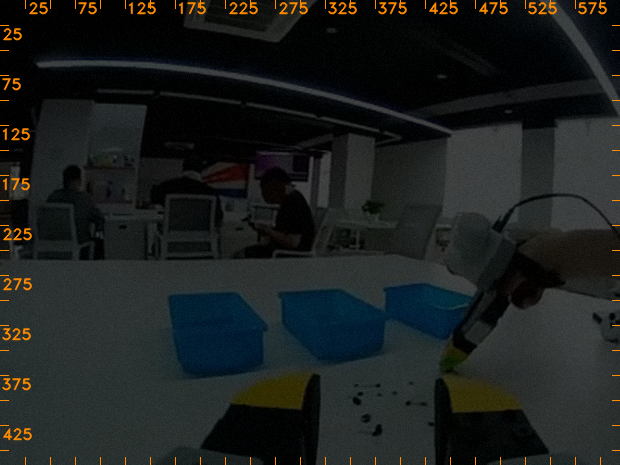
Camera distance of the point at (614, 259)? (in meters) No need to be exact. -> About 0.2 meters.
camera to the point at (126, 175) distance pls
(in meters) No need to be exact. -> About 3.3 meters from the camera.
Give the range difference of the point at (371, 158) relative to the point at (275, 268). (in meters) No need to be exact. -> 4.0 meters.
